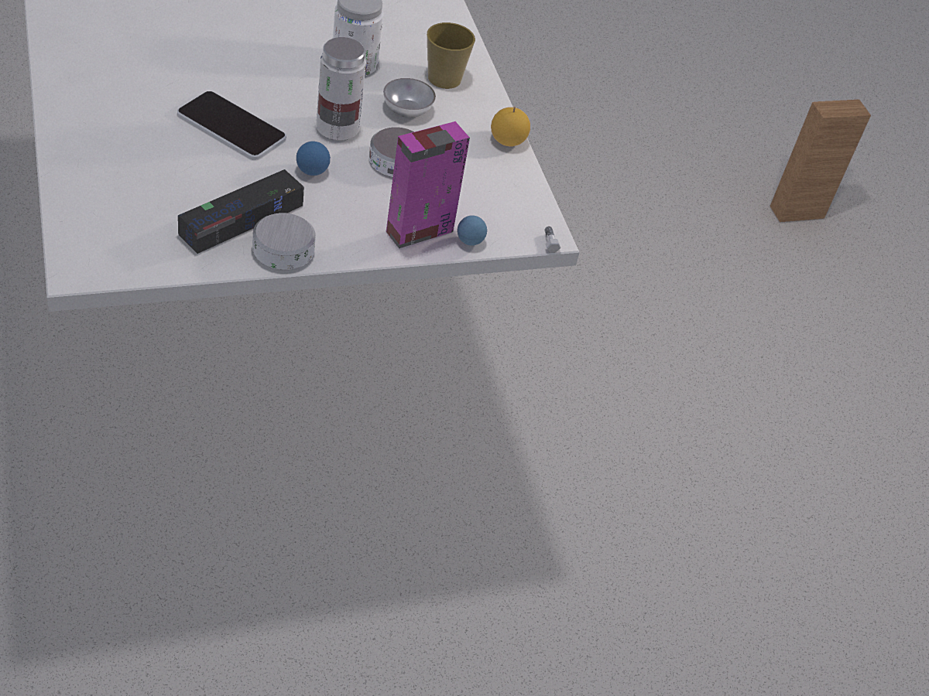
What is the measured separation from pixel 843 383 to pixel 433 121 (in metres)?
1.25

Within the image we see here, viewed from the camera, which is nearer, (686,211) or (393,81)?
(393,81)

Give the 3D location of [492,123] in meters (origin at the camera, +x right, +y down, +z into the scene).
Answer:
(0.043, -0.346, 2.002)

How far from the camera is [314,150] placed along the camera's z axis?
73.93 inches

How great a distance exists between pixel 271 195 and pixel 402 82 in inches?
14.21

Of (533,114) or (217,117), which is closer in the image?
(217,117)

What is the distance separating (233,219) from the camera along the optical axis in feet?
5.82

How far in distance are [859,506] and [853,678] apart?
39.9 centimetres

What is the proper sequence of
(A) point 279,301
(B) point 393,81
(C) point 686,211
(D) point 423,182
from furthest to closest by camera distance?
(C) point 686,211
(A) point 279,301
(B) point 393,81
(D) point 423,182

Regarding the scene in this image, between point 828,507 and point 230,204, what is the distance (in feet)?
4.62

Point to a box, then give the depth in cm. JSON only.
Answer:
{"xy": [239, 210], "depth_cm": 178.5}

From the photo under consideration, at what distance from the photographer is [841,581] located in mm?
2463

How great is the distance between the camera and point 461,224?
1835 millimetres

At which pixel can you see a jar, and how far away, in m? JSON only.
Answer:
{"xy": [341, 88], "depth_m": 1.899}

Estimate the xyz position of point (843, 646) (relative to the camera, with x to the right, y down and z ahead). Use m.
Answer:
(0.689, 0.542, 2.364)

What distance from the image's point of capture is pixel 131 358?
8.508ft

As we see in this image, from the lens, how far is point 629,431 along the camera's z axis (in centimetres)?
264.4

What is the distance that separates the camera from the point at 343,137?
77.41 inches

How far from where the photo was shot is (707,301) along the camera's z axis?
2.94m
